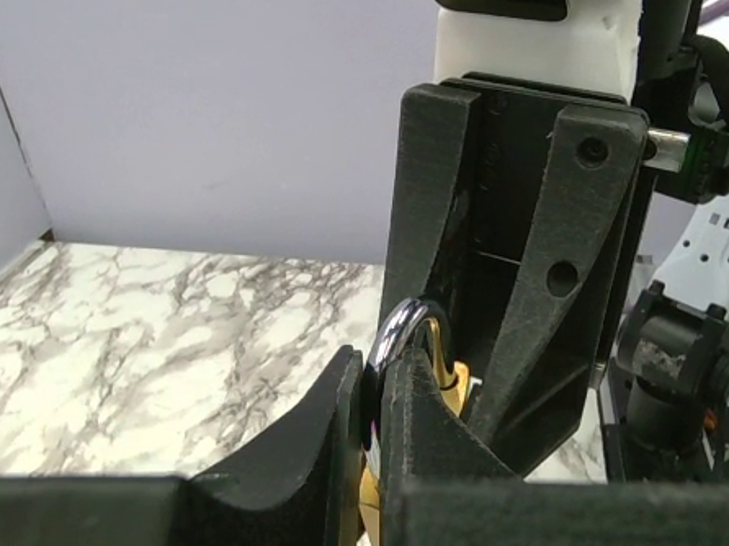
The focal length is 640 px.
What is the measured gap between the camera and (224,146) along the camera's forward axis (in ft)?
2.733

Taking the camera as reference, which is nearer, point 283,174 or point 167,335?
point 167,335

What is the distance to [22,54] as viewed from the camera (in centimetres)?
82.3

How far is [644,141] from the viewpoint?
156mm

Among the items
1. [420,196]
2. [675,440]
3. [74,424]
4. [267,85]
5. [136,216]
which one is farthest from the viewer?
[136,216]

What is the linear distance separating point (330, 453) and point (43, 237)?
0.975 meters

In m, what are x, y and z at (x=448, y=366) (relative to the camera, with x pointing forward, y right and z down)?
(0.168, 0.022, 0.025)

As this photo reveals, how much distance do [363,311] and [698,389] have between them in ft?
1.236

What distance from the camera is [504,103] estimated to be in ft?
0.565

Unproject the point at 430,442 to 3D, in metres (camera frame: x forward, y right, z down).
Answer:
(0.088, 0.009, 0.023)

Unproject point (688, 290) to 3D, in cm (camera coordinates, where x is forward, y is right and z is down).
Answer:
(46.5, 24.4, 1.3)

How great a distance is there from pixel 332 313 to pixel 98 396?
253 millimetres

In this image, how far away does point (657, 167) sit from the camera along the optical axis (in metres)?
0.170

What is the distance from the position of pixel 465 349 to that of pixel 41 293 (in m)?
0.737

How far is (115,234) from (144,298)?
8.21 inches

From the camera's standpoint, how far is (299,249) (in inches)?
35.09

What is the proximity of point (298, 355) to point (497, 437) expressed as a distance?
0.521 meters

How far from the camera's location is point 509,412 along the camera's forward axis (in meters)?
0.166

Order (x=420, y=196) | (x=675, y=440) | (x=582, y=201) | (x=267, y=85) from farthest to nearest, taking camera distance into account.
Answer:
(x=267, y=85)
(x=675, y=440)
(x=420, y=196)
(x=582, y=201)

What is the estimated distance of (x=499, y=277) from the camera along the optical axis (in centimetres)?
18.4

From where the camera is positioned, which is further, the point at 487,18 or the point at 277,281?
the point at 277,281

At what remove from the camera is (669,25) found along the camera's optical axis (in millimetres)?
187

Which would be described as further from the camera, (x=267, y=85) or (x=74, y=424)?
(x=267, y=85)
